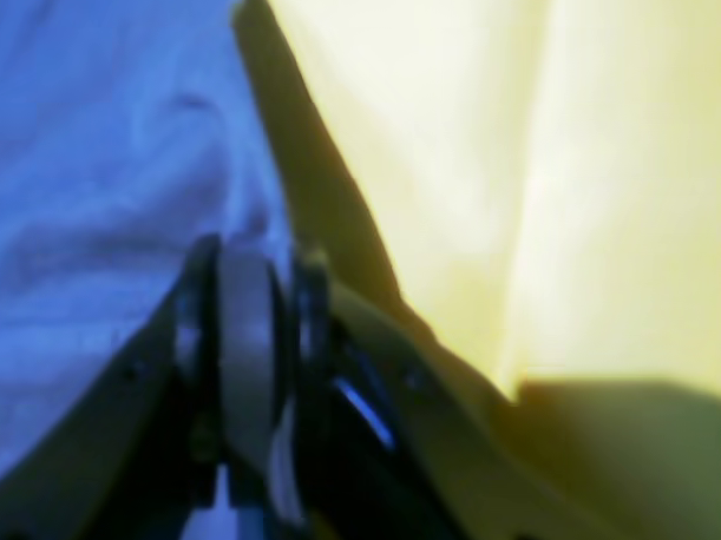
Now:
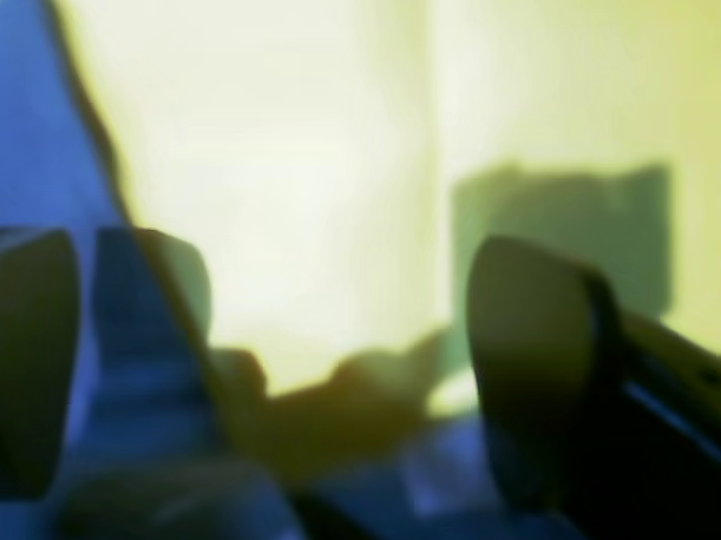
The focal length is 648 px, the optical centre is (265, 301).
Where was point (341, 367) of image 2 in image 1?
hidden
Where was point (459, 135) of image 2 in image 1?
[556, 247]
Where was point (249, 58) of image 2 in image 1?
[376, 138]
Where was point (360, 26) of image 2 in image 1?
[483, 133]
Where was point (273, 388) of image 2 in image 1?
hidden
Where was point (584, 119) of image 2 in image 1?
[682, 261]
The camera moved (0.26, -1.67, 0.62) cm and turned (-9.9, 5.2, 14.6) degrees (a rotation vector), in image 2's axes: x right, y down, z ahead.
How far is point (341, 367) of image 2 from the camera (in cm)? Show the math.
Same point in image 1: hidden, so can't triangulate
Depth ≈ 15.2 cm
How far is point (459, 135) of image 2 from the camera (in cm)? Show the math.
Same point in image 1: (556, 247)
Lens distortion: small
Without the rotation = (556, 247) rotated by (9.9, -5.2, -14.6) degrees = (461, 71)
Parallax in y = 71 - 135 = -64 px
Pixels from centre = 71 - 301 = -230 px
Depth = (focal length · move down - pixels from centre · move ahead) / parallax = (648 · (-1.67) - (-230) · 0.62) / (-64) = (-1082.16 - (-142.6)) / (-64) = -939.56 / (-64) = 14.7 cm
